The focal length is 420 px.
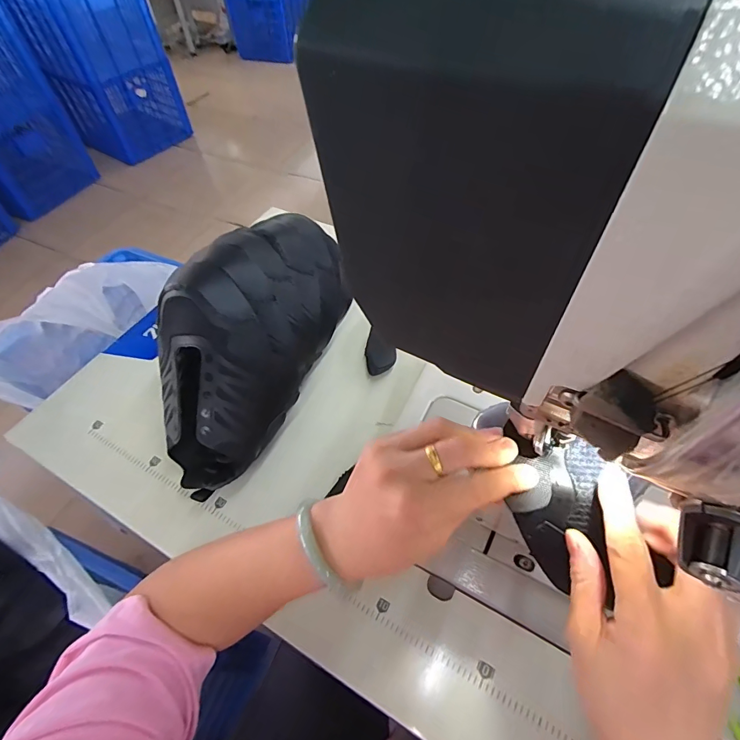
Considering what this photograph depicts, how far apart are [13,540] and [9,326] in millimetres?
448

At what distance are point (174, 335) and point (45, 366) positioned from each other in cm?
71.7

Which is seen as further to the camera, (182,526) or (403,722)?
(182,526)

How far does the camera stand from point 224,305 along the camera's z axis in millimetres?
395

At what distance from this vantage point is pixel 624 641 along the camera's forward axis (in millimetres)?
206

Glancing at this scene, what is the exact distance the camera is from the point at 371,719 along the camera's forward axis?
48.8 centimetres

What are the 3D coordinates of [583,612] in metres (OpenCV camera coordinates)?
(0.119, 0.135, 0.234)

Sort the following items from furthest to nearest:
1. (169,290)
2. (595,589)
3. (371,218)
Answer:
(169,290) → (595,589) → (371,218)

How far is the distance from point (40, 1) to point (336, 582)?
8.789ft

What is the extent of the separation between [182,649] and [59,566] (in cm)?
38.0

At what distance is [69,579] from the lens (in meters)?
0.541

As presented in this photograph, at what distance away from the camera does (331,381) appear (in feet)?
1.764

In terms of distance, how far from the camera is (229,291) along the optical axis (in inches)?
15.83

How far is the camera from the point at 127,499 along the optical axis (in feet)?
1.544

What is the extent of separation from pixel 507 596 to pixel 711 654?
8.28 inches

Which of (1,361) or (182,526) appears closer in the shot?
(182,526)

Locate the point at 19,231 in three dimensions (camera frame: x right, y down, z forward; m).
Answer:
(-1.730, -0.682, 2.083)

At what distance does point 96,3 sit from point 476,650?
2.836 metres

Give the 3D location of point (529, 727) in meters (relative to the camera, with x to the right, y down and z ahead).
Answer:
(0.125, 0.280, 0.331)

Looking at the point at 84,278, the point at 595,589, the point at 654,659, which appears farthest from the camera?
the point at 84,278

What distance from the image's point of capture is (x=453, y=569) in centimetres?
40.3

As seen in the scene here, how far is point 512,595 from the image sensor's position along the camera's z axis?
0.384 m

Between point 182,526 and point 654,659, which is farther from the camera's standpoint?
point 182,526
